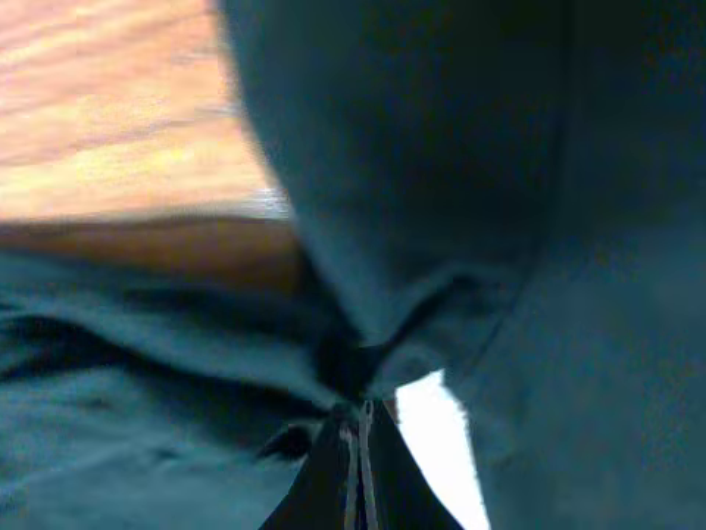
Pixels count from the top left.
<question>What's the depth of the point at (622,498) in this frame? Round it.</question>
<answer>Somewhere near 14 cm.</answer>
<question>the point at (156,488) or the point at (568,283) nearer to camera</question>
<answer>The point at (568,283), I think.</answer>
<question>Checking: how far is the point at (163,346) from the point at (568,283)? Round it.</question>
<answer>About 13 cm apart.</answer>
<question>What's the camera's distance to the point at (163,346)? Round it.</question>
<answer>Approximately 16 cm.</answer>
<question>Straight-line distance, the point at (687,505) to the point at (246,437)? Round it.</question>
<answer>Roughly 14 cm.</answer>
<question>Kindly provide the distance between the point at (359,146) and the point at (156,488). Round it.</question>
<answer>Close to 15 cm.</answer>
